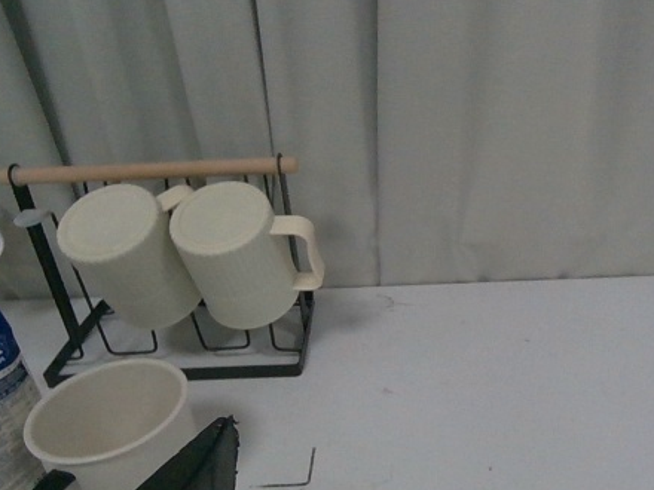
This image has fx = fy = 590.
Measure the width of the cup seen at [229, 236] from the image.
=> Roughly 9.5 centimeters
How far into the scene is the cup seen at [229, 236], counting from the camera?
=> Roughly 42.0 centimeters
